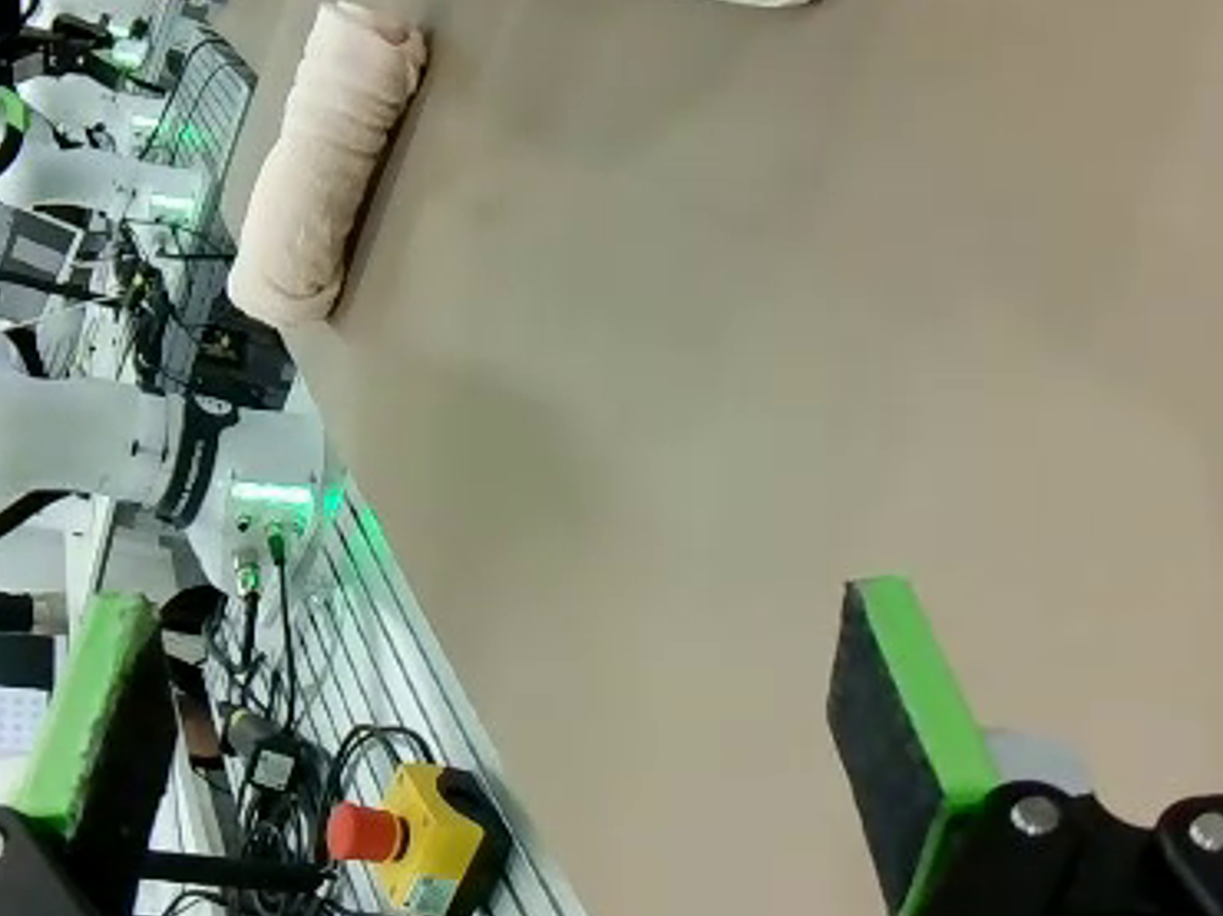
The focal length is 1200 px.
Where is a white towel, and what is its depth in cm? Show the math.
Location: (358, 74)
Opposite edges: (266, 322), (380, 15)
Span in pixels = √((380 − 266)² + (322 − 15)²) = 327 px
Physical span ≈ 21.4 cm
Distance = focal length × physical span / span in pixels = 1200 × 21.4 / 327 = 78.5 cm
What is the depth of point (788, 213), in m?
0.408
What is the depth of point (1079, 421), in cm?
28.0
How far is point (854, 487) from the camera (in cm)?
34.7
